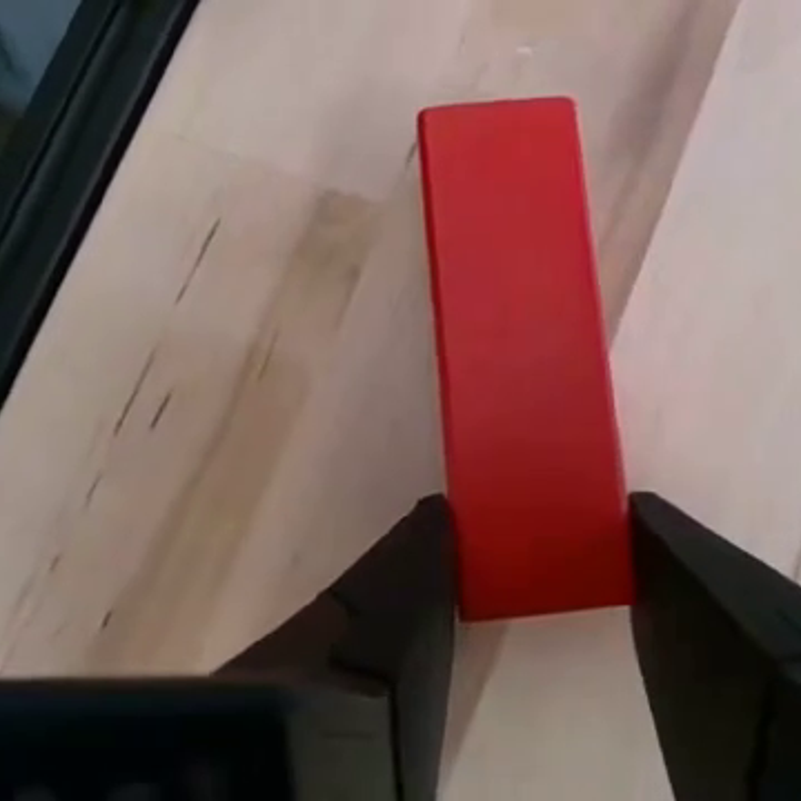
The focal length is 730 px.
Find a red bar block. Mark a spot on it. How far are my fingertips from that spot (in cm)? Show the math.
Where the fingertips would meet: pixel (543, 526), depth ≈ 10.9 cm
Red bar block: pixel (526, 377), depth ≈ 10.2 cm
Forward = object depth - fingertip depth = 10.2 - 10.9 = -0.7 cm
Right of the fingertips ≈ -0.3 cm
Down from the fingertips ≈ -2.2 cm
Straight-line distance = sqrt(forward^2 + right^2 + down^2) = sqrt((-0.7)^2 + (-0.3)^2 + (-2.2)^2) = 2.3 cm
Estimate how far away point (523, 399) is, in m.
0.102
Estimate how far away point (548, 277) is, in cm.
10.5
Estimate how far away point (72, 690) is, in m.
0.036
